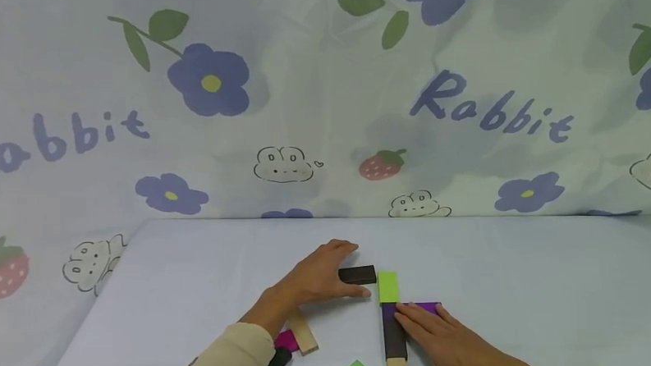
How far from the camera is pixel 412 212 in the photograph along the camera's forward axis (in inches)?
27.86

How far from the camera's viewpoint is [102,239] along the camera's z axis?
25.56 inches

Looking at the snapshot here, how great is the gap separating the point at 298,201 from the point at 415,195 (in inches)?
8.26

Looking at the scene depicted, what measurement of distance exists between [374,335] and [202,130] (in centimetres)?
40.8

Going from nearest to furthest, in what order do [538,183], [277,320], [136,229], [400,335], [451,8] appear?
[451,8] < [277,320] < [400,335] < [538,183] < [136,229]

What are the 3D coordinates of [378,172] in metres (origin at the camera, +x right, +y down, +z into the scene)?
(0.087, -0.019, 0.624)

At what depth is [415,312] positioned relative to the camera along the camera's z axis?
0.51m

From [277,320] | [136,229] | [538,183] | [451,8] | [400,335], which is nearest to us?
[451,8]

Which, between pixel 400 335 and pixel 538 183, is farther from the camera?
pixel 538 183

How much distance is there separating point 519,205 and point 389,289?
1.023 feet

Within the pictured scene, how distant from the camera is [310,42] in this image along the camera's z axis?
1.500ft

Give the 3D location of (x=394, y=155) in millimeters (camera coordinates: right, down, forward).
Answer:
(108, -48, 591)

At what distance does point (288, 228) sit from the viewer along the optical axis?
2.365ft

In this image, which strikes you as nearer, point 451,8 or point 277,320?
point 451,8

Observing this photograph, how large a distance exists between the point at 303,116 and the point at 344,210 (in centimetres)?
25.1

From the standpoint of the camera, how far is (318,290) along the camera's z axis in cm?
51.3

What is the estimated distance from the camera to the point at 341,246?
1.964 ft

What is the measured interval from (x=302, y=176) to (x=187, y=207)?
235mm

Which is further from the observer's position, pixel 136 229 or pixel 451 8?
pixel 136 229

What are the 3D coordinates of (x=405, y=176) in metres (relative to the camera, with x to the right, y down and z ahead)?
(0.134, -0.012, 0.632)

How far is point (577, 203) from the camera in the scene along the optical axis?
66.5cm

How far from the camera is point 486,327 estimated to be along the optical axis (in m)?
0.50

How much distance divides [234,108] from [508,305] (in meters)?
0.50
